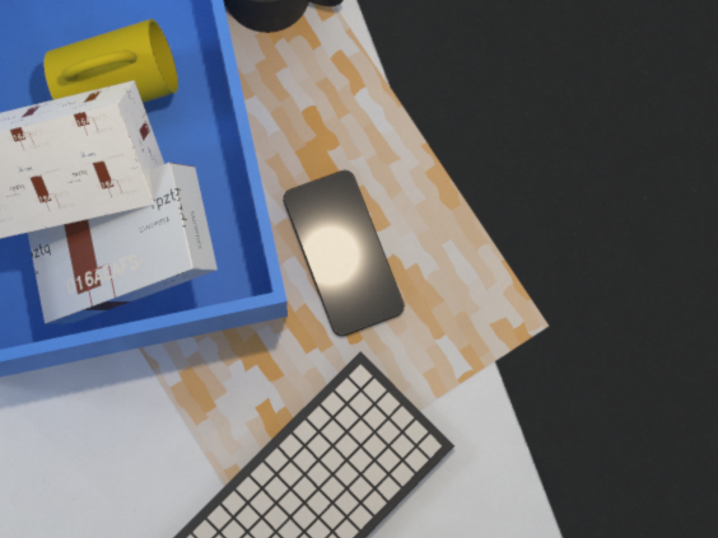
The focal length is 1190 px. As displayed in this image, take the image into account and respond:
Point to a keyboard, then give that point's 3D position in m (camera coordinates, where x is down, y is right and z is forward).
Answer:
[313,483], at (0.206, -0.043, 1.141)

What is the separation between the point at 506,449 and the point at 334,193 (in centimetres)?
30.5

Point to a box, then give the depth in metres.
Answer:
(124, 251), 1.058 metres

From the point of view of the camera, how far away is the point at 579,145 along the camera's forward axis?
80.69 inches

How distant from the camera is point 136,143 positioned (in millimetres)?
1029

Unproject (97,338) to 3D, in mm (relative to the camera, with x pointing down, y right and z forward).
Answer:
(61, -230, 1045)

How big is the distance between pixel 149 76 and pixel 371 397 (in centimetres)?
37.1

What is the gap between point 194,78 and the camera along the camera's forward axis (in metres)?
1.207

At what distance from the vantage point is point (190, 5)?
121.8 cm

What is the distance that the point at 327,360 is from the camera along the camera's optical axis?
1174 mm

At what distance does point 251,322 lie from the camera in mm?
1161

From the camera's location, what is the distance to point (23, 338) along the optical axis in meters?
1.157

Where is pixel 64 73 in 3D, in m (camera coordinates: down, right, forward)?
(-0.180, -0.270, 1.091)

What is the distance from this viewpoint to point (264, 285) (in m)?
1.178
